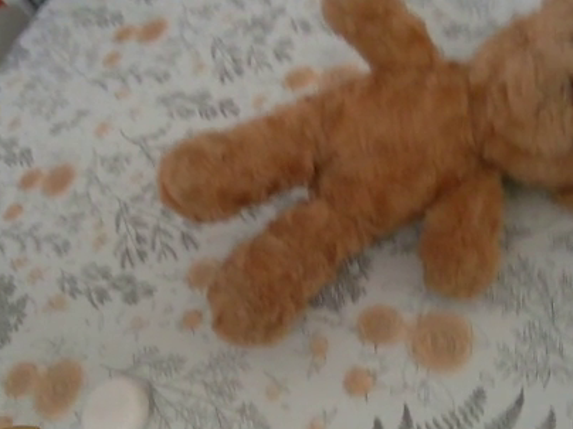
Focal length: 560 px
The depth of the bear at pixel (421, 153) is 34 centimeters.
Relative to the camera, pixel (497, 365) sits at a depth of 32 centimeters.
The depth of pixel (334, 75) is 50 centimeters.
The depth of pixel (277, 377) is 37 centimeters.
